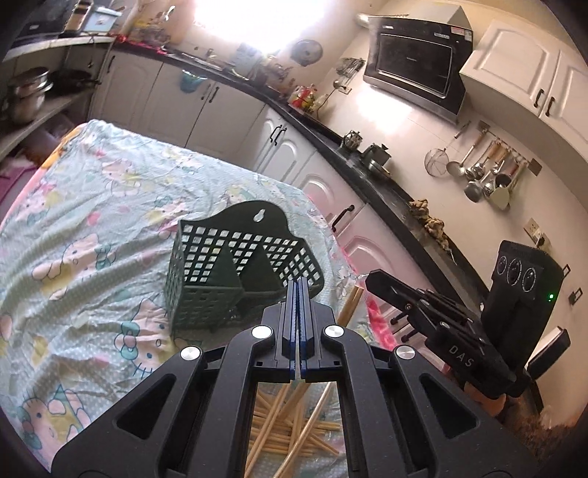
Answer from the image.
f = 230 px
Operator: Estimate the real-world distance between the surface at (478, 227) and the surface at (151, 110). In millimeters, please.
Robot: Close to 2042 millimeters.
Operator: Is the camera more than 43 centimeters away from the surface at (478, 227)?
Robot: Yes.
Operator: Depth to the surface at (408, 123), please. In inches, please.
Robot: Estimated at 46 inches.
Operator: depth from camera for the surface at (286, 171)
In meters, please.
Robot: I'd say 1.12 meters.
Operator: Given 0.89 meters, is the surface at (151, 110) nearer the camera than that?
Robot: No.
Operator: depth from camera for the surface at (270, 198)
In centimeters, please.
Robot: Looks like 61 centimeters.
